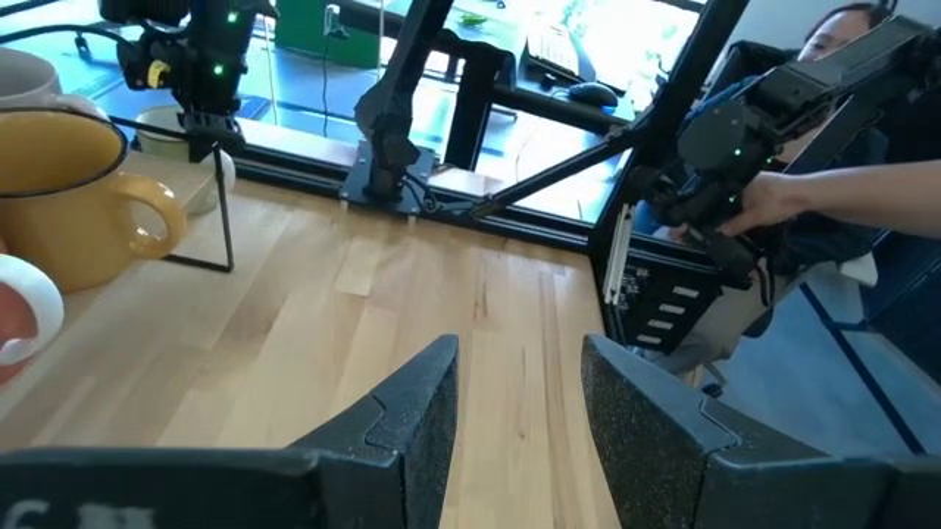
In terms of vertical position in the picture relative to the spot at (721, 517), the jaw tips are further up.
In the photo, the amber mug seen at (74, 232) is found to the left of the gripper.
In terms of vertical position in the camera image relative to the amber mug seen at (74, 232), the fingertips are further down.
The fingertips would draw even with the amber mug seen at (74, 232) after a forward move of 22 cm.
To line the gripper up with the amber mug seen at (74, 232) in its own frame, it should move 29 cm left and 3 cm down.
